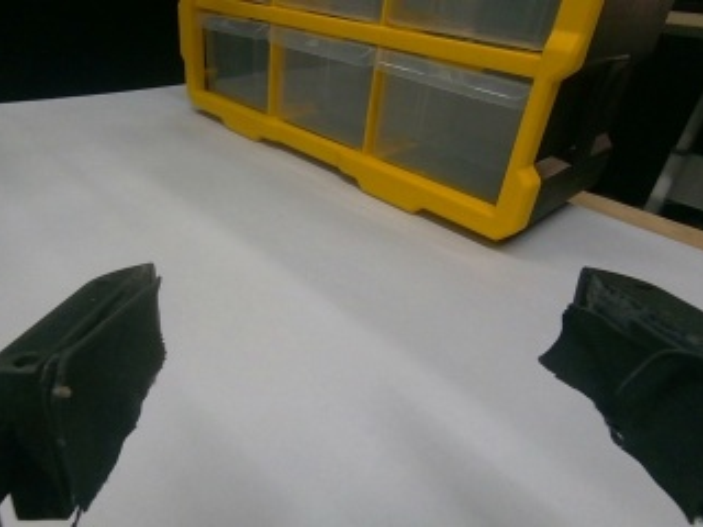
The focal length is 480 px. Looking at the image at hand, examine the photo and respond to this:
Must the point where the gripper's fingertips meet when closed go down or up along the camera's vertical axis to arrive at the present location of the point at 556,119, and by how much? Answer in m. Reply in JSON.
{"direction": "up", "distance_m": 0.095}

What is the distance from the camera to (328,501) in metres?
0.161

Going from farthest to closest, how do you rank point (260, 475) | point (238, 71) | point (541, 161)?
point (238, 71), point (541, 161), point (260, 475)

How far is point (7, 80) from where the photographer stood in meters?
0.487

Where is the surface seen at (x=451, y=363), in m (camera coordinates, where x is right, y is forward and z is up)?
(0.047, 0.229, -0.047)

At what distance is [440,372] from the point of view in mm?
223

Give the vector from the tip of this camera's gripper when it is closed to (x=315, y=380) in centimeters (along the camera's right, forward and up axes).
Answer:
(-1.6, 9.5, -4.3)

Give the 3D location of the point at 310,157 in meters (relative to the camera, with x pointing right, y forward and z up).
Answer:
(-0.038, 0.440, 0.099)

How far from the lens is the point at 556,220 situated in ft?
1.248

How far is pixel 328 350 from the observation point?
0.741 ft

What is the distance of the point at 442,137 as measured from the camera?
33.6cm

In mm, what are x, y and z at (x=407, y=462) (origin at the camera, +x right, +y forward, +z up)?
(21, 179, -74)

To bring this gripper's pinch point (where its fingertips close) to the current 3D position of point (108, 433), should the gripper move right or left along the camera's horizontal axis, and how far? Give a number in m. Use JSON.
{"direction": "left", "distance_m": 0.040}

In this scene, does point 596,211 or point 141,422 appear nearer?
point 141,422

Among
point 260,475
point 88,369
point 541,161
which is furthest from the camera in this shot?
point 541,161

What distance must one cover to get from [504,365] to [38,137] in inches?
16.96

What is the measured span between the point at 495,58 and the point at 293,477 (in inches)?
9.91

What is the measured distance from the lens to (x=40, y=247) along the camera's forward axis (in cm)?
26.7

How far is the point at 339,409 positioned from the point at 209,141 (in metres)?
0.333

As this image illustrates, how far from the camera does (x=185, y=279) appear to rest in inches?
10.14

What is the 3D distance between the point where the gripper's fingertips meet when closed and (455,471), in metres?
0.103

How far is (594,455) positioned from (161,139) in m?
0.417

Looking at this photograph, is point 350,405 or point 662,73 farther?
point 662,73

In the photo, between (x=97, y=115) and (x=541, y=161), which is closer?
(x=541, y=161)

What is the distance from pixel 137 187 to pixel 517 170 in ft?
0.875

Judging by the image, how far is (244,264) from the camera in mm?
279

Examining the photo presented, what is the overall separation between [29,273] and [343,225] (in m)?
0.194
